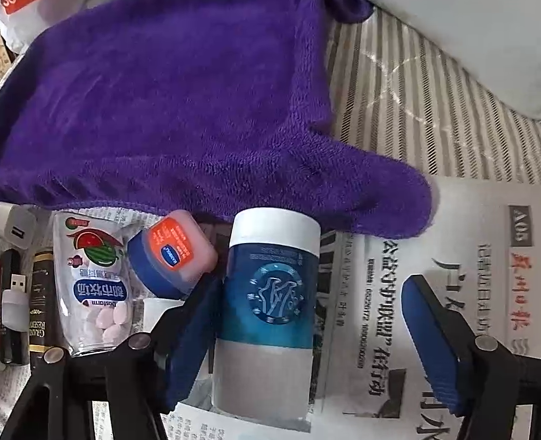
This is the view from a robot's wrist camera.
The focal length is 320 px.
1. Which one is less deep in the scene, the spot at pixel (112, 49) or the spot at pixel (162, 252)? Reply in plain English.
Of the spot at pixel (112, 49) and the spot at pixel (162, 252), the shallower in depth is the spot at pixel (162, 252).
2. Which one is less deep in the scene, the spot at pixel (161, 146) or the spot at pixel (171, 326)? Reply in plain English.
Of the spot at pixel (161, 146) and the spot at pixel (171, 326), the shallower in depth is the spot at pixel (171, 326).
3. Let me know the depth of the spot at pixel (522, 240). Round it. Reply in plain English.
From the lens, the spot at pixel (522, 240) is about 11cm away.
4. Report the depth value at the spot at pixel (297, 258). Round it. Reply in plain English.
The z-distance from the camera to the spot at pixel (297, 258) is 11cm.
